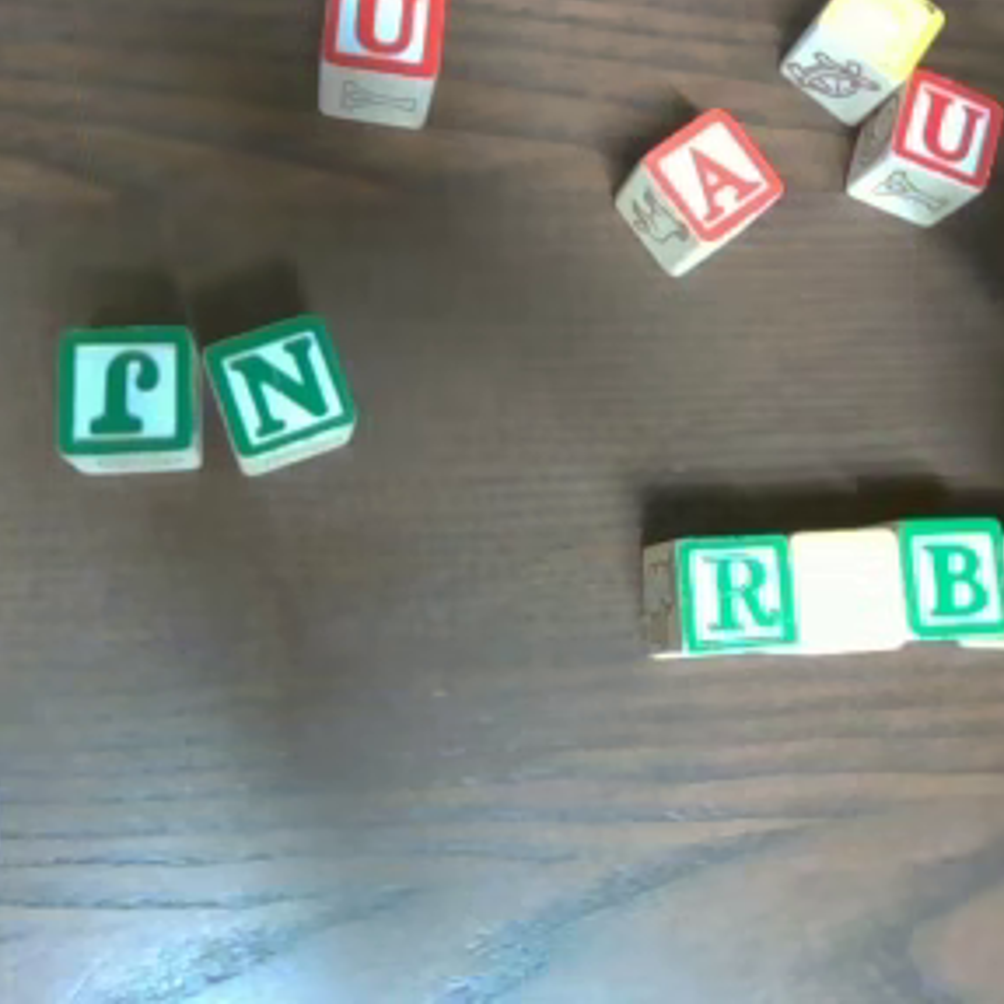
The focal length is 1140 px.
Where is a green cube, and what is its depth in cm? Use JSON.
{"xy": [127, 390], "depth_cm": 26.2}
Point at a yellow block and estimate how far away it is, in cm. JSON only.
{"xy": [883, 19], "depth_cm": 32.2}
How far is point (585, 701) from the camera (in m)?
0.297
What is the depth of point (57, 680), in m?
0.274
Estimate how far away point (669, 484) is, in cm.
31.4
